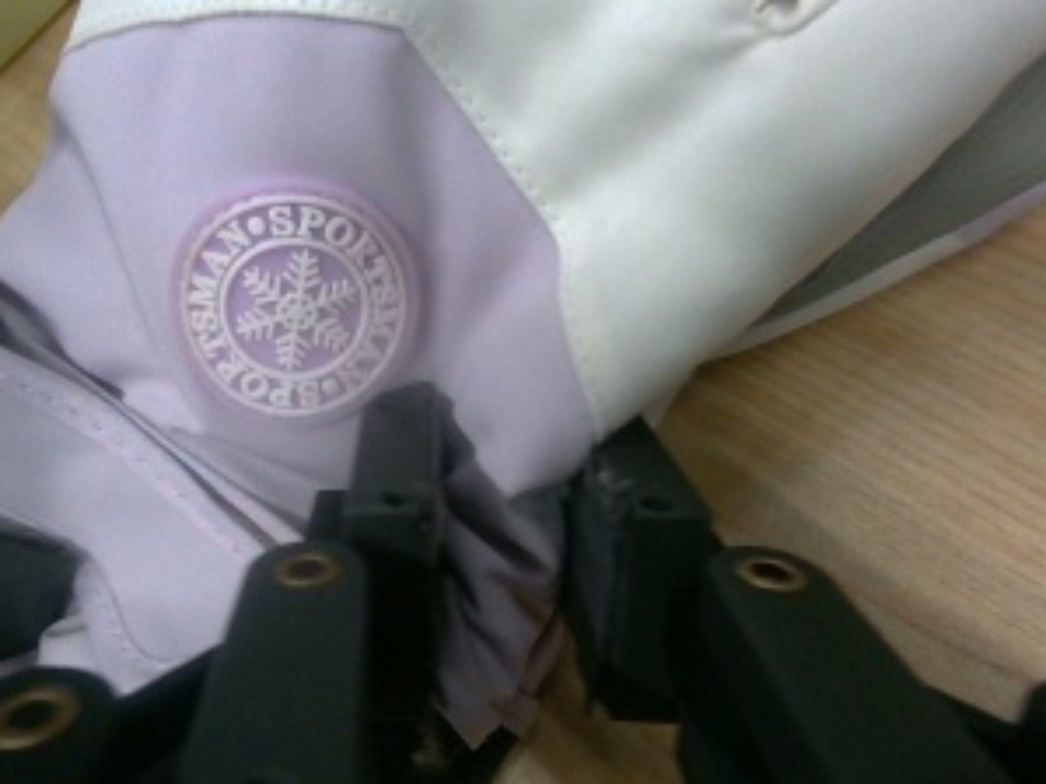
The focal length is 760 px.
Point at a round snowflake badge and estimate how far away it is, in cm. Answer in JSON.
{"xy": [292, 302], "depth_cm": 8.8}
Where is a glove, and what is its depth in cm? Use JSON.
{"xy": [488, 201], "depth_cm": 8.5}
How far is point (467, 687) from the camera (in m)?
0.09
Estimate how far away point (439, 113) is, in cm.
8.3
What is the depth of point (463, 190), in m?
0.09
